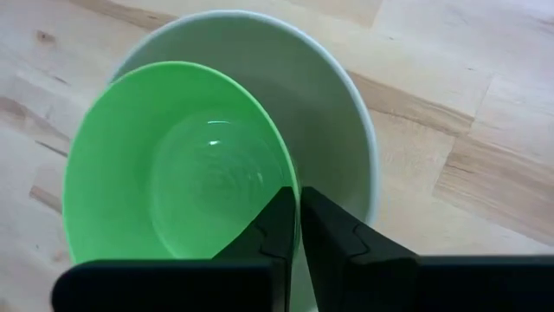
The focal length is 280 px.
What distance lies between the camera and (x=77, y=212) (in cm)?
12.0

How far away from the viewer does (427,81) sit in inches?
7.22

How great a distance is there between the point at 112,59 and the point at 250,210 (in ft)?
0.591

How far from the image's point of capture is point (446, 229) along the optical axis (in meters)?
0.179

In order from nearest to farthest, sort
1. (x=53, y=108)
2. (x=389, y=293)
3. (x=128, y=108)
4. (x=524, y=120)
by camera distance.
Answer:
(x=389, y=293) → (x=128, y=108) → (x=524, y=120) → (x=53, y=108)

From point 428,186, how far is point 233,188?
0.417 feet

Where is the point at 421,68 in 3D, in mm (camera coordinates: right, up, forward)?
(96, 57, 184)

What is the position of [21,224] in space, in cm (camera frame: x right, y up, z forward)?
(-21.6, -5.9, 23.6)

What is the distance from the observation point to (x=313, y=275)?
87 mm

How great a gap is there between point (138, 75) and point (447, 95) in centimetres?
18.0

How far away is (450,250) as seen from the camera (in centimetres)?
17.8

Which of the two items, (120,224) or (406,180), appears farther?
(406,180)

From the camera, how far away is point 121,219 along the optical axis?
0.437ft

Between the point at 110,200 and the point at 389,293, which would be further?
the point at 110,200

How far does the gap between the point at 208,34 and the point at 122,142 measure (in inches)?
2.66

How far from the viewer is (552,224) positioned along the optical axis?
168 millimetres

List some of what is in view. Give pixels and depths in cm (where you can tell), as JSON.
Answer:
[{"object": "green bowl", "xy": [173, 165], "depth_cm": 14.2}, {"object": "white bowl", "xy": [329, 95]}]

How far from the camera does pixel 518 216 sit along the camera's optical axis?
0.563ft
